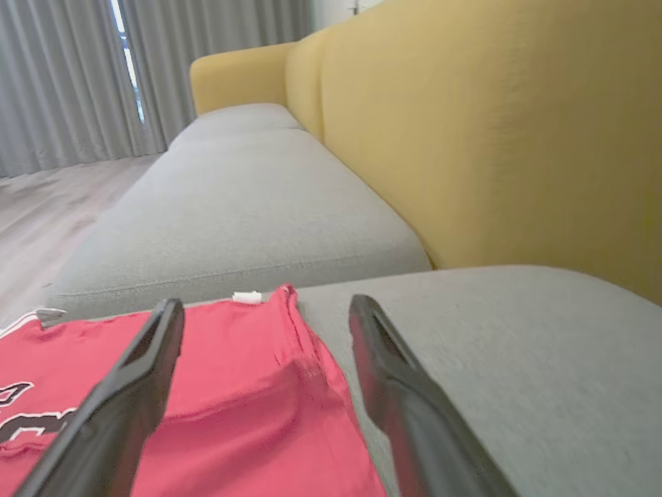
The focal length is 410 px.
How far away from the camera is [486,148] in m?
0.513

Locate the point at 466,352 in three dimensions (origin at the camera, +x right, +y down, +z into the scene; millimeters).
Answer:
(92, 72, 298)

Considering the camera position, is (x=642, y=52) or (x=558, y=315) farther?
(x=642, y=52)

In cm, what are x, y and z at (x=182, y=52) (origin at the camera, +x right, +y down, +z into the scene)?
(-116.2, -153.8, 316.2)

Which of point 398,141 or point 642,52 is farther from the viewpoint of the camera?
point 398,141

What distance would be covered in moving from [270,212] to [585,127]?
397mm

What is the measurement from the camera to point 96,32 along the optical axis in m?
2.978

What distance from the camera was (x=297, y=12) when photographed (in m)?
3.241

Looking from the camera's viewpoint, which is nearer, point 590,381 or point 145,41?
point 590,381

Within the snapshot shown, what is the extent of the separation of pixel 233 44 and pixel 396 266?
10.541 ft

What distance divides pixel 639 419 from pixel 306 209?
1.583 feet

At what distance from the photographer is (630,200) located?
1.749 ft

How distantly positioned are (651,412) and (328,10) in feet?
9.411

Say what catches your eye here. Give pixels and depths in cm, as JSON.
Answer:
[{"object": "garment", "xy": [195, 434], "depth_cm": 21.0}, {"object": "yellow backrest", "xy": [517, 111], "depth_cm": 48.4}]

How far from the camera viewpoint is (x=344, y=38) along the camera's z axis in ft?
3.705

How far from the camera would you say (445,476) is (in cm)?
6.4

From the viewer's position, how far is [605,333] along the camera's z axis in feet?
1.074

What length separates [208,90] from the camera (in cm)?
255.2
